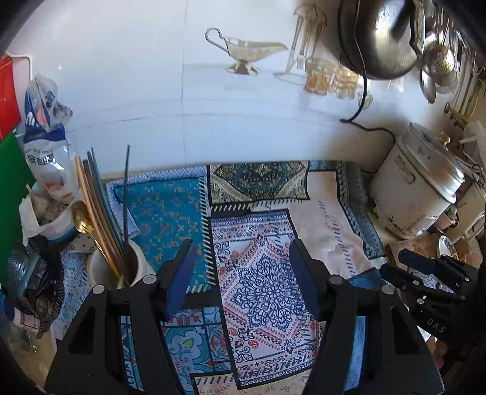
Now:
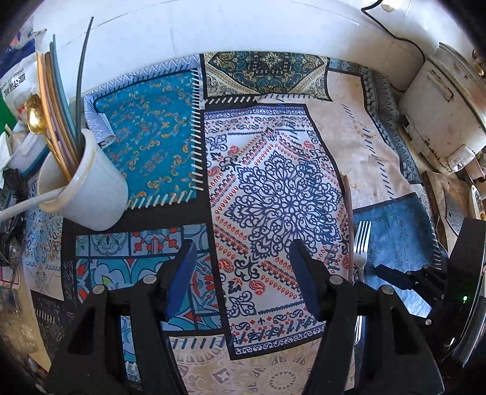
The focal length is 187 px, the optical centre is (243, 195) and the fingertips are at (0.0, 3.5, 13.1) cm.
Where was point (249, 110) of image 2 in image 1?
[245, 219]
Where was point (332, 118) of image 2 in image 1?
[308, 219]
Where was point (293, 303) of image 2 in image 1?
[277, 352]
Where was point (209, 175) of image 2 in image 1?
[219, 273]
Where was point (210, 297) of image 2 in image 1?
[223, 351]
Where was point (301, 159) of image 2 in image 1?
[282, 259]
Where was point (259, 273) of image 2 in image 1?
[254, 336]
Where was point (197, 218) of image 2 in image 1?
[212, 303]
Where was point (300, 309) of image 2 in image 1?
[282, 356]
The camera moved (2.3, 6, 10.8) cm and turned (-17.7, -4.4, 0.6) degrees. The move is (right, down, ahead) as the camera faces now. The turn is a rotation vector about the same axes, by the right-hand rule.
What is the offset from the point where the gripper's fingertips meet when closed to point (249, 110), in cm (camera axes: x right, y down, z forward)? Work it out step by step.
In image 1: (245, 219)
Lens distortion: too large to triangulate
Estimated depth ~ 26.3 cm
Right of the camera ~ 0.9 cm
Down from the camera ~ -12.9 cm
Offset = (right, down, depth) - fingertips = (0.9, -12.9, 26.3) - (0.0, 3.5, 13.1) = (0.9, -16.4, 13.2) cm
Is that point where the fingertips would close? no
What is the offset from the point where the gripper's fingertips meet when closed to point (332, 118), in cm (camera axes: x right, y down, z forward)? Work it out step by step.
In image 1: (308, 219)
Lens distortion: too large to triangulate
Estimated depth ~ 27.6 cm
Right of the camera ~ 15.3 cm
Down from the camera ~ -13.2 cm
Offset = (right, down, depth) - fingertips = (15.3, -13.2, 27.6) - (0.0, 3.5, 13.1) = (15.3, -16.7, 14.5) cm
Is that point where the fingertips would close? no
